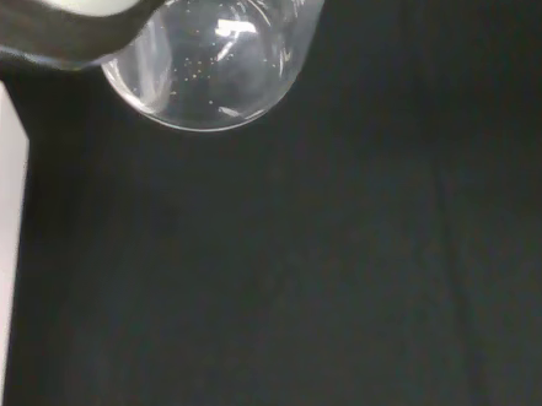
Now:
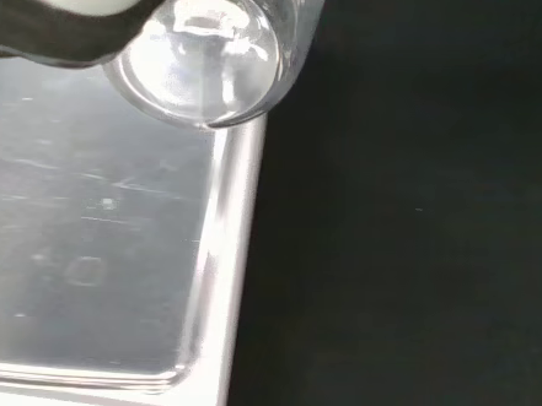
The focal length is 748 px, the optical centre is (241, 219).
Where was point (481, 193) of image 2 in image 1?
[227, 175]
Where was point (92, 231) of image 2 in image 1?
out of view
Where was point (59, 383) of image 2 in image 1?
out of view
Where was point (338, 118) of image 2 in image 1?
[96, 130]
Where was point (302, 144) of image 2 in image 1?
[65, 157]
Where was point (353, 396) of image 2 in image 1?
[127, 368]
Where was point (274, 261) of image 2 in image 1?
[46, 264]
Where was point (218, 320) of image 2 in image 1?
out of view
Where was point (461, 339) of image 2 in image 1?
[219, 301]
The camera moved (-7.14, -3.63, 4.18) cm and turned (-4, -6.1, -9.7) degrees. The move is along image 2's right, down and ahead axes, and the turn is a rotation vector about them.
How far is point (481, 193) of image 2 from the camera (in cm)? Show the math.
Match in image 1: (227, 175)
Lens distortion: small
Corrected for the turn = (227, 175) rotated by (4, 6.1, 9.7) degrees = (319, 127)
Shift in x = 319 - 481 = -162 px
Pixels from centre = 319 - 241 = 78 px
Depth = (focal length × move right - pixels from centre × move ahead) / shift = (748 × (-7.14) - 78 × 4.18) / (-162) = (-5340.72 - 326.04) / (-162) = -5666.76 / (-162) = 35.0 cm
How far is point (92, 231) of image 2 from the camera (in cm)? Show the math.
Match in image 1: out of view, so can't triangulate
Depth ≈ 26.8 cm
